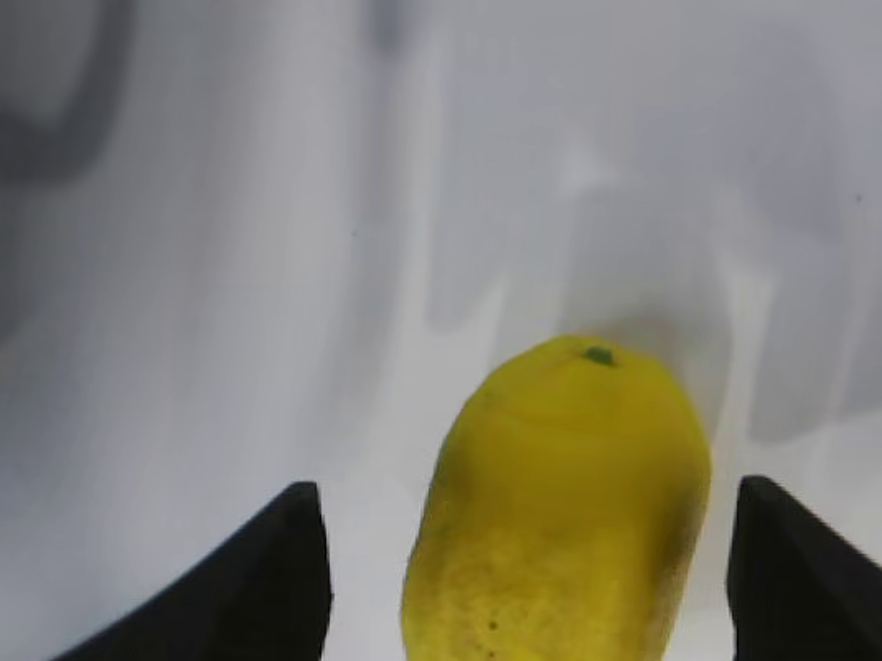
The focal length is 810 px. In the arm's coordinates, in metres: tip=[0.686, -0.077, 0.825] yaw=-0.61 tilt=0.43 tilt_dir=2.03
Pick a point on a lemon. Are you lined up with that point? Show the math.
Lemon: at (558, 541)
Going straight down, the gripper lands at: (523, 535)
Error right in the image ≈ 0.008 m
Error up in the image ≈ 0.003 m
Image right, in the arm's axes = (cos(yaw), sin(yaw)) = (cos(-0.61), sin(-0.61)) = (0.820, -0.573)
Image up, in the arm's axes = (-sin(yaw), cos(yaw)) = (0.573, 0.820)
Move = error right * image right + error up * image up = 0.008 * (0.820, -0.573) + 0.003 * (0.573, 0.820) = (0.008, -0.002) m
Goal = tip + move = (0.686, -0.077) + (0.008, -0.002) = (0.694, -0.079) m
Length of the move = sqrt(0.008^2 + (-0.002)^2) = 0.008 m
Lined up (within 0.02 m)? 0.008 < 0.02, so yes
